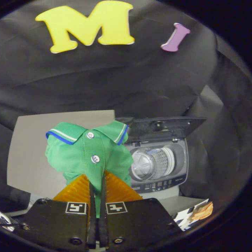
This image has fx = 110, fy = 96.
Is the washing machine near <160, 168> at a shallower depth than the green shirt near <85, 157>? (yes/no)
no
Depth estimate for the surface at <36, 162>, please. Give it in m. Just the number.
0.214
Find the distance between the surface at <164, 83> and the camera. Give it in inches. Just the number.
28.3
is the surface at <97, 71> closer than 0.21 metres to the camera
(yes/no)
no
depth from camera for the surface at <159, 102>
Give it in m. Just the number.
0.926
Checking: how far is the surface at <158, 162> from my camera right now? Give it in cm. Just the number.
58.4
